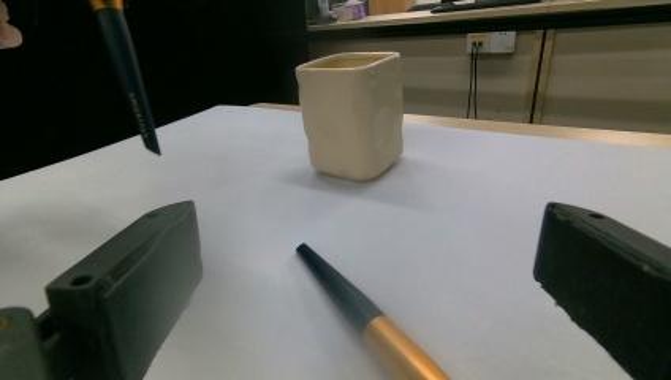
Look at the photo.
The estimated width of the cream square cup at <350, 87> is 9.6 cm.
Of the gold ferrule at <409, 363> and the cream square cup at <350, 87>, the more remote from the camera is the cream square cup.
